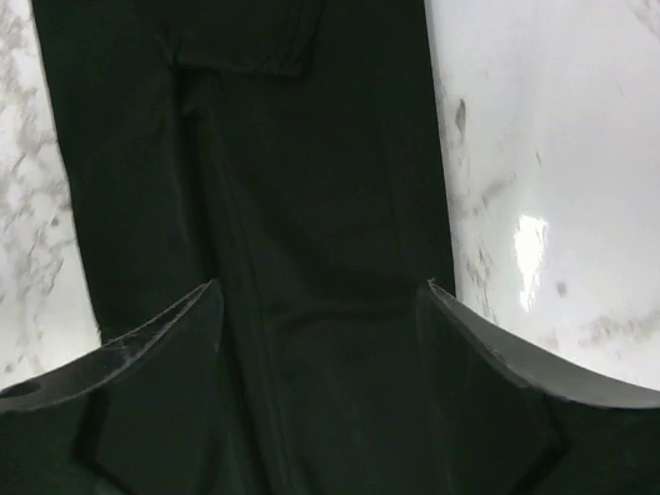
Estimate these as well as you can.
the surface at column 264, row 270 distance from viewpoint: 10.8 in
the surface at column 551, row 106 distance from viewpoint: 8.5 in
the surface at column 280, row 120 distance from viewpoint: 9.9 in
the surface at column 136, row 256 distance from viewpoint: 11.7 in
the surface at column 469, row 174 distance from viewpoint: 9.2 in
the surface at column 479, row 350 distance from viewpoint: 3.7 in
